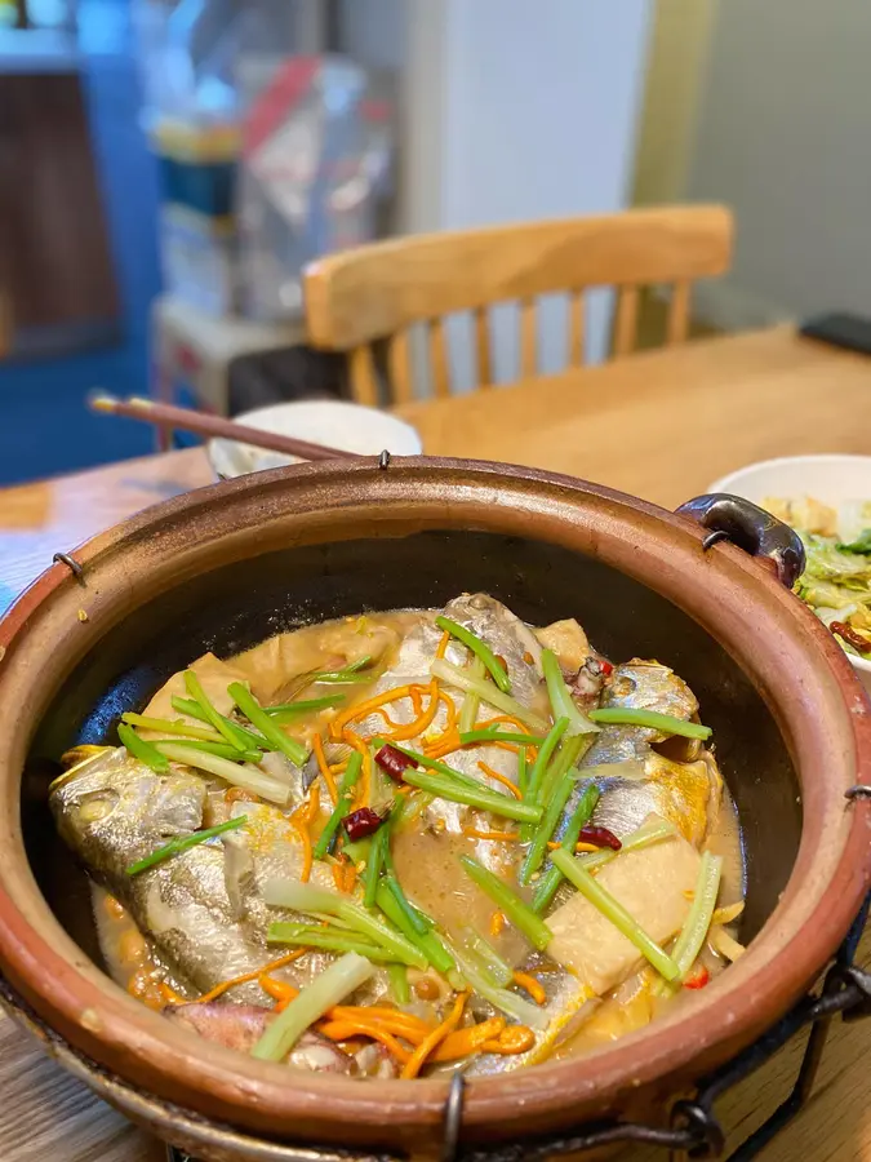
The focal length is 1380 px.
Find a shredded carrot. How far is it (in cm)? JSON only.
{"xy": [252, 975], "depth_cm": 47.5}
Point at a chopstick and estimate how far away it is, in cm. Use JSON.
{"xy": [212, 426], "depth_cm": 67.2}
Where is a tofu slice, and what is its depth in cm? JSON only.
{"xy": [640, 897], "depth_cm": 49.7}
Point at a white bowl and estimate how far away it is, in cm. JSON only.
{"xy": [312, 430], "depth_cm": 75.0}
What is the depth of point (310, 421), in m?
0.753
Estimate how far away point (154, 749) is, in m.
0.529
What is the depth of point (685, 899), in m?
0.498
